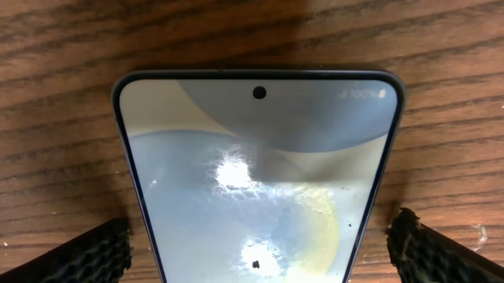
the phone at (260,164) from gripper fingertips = 3.4 cm
